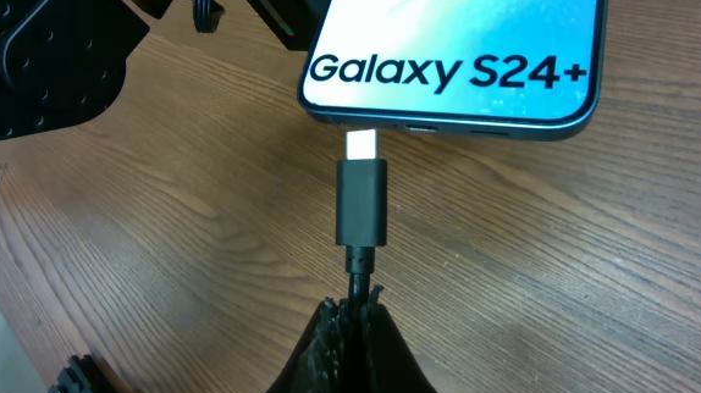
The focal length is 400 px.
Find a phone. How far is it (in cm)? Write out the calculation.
Pixel: (457, 50)
Opposite edges: (318, 30), (602, 52)
Span in the image = √((602 - 318)² + (52 - 30)²) = 285 px
Actual span ≈ 7.1 cm
Distance from the camera = focal length · actual span / span in the image = 400 · 7.1 / 285 = 10.0 cm
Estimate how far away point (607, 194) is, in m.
0.288
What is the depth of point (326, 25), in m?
0.113
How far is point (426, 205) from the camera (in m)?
0.339
